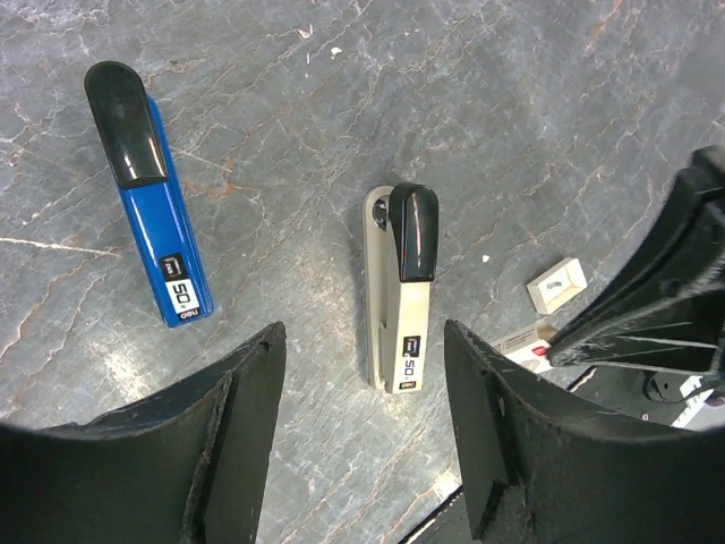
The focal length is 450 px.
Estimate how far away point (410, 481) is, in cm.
35.2
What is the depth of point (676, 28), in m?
0.479
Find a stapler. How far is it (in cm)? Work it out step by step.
Pixel: (401, 210)
Endpoints: (400, 180), (400, 392)
Apparent size = 392 - 180 = 212 px
Physical size: about 14.6 cm
Distance = focal length * physical size / apparent size = 450 * 14.6 / 212 = 31.0 cm
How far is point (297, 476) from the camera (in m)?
0.317
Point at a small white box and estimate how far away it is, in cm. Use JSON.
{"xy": [562, 282], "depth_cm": 39.6}
